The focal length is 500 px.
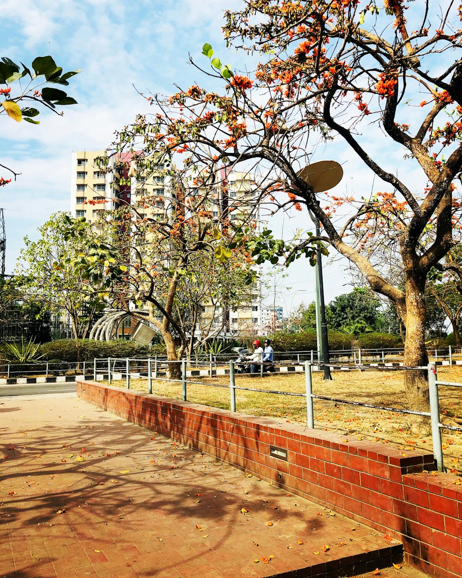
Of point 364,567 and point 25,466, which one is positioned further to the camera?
point 25,466

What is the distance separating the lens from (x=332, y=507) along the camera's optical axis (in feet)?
14.6

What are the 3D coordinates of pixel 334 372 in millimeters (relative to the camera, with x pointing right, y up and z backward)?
(3866, -3126, -18625)

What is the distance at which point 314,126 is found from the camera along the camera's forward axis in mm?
8195

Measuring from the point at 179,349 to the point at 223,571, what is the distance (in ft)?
51.2

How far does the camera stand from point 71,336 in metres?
35.2

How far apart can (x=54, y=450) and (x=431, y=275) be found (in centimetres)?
1455

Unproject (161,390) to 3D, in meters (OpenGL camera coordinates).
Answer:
(-1.62, -2.37, -11.74)

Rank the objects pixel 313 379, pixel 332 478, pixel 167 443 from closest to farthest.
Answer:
pixel 332 478
pixel 167 443
pixel 313 379

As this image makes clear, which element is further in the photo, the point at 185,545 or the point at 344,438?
the point at 344,438

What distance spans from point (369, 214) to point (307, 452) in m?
6.74

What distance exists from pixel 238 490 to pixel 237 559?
165 cm

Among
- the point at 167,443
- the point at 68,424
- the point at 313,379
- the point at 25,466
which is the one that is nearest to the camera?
the point at 25,466

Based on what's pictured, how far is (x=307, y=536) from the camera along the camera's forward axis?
13.1 ft

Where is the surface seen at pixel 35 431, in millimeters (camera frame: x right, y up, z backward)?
(-3484, -2538, -8898)

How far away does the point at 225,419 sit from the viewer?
6.30 m

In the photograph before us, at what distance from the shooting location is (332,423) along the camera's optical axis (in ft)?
22.0

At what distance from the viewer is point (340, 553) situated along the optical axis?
3645 millimetres

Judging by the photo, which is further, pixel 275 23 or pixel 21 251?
pixel 21 251

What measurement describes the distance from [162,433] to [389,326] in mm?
45998

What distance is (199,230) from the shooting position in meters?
10.2

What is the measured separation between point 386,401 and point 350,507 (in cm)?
493

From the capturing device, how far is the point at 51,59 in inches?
89.0
